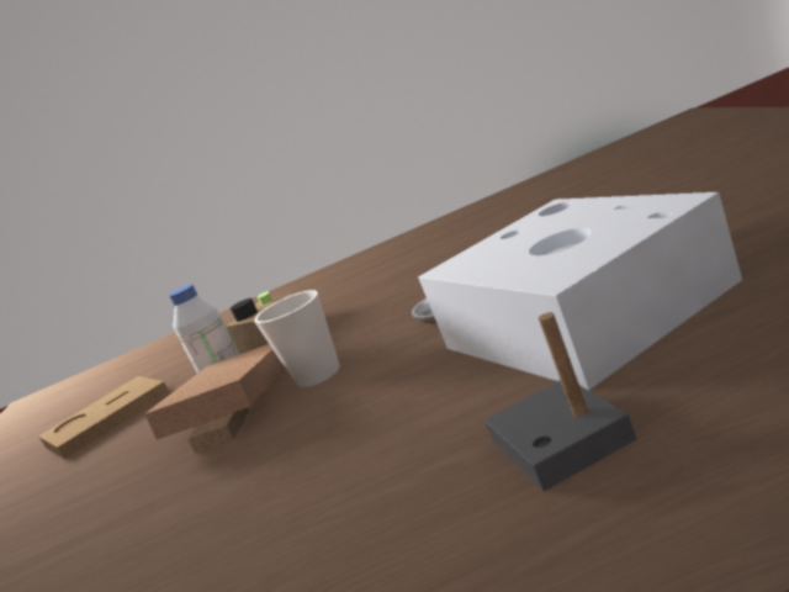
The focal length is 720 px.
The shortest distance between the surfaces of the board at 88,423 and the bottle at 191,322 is 5.2 cm.
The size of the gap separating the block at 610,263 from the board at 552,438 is 1.3 cm.
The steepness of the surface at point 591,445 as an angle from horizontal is 90 deg.
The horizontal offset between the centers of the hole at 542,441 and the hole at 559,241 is 20.1 cm.
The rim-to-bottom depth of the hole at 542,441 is 0.4 cm.
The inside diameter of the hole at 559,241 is 5.2 cm.
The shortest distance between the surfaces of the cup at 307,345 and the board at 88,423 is 22.0 cm.
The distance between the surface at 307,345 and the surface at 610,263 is 31.9 cm.
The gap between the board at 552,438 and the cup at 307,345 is 26.5 cm.
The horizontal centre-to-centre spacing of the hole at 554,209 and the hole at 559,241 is 10.5 cm.
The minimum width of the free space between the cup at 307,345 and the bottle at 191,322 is 11.6 cm.
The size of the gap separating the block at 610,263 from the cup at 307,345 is 11.6 cm.
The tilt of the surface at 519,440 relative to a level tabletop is 1 deg.
